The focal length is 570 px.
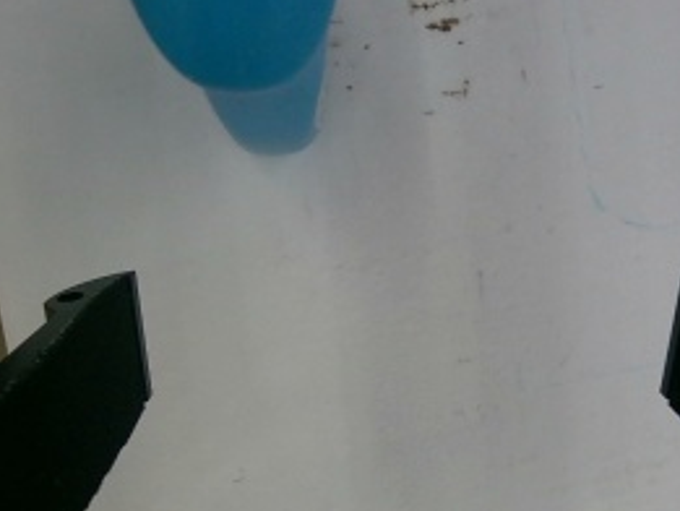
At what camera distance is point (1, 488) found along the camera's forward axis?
0.201ft

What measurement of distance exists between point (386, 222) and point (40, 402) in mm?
224

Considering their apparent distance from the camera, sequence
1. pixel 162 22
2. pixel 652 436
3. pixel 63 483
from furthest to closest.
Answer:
pixel 652 436, pixel 162 22, pixel 63 483

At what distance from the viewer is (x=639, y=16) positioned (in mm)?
284

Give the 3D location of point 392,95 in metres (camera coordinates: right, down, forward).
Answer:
(0.026, -0.079, 0.280)

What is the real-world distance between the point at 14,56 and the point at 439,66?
0.674 feet

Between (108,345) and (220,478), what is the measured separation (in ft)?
0.727

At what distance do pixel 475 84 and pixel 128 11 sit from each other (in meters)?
0.172

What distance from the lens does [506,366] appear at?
289mm

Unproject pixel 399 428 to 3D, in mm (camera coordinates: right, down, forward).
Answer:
(31, 89, 288)

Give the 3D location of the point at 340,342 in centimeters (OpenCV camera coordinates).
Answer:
(0.0, 4.4, 28.4)

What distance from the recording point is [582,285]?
29.0 centimetres

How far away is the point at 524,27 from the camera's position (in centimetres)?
28.2

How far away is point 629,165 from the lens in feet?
0.944

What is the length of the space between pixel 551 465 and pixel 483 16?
0.232 meters

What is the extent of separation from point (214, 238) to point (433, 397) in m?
0.136

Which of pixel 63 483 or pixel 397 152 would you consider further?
pixel 397 152

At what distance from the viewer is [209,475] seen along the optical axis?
0.933ft

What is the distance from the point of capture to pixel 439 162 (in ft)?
0.927

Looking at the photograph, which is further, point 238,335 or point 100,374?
point 238,335

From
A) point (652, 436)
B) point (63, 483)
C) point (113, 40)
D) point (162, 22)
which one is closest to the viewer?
point (63, 483)

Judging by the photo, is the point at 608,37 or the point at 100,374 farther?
the point at 608,37

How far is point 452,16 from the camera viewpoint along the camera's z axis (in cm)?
28.0
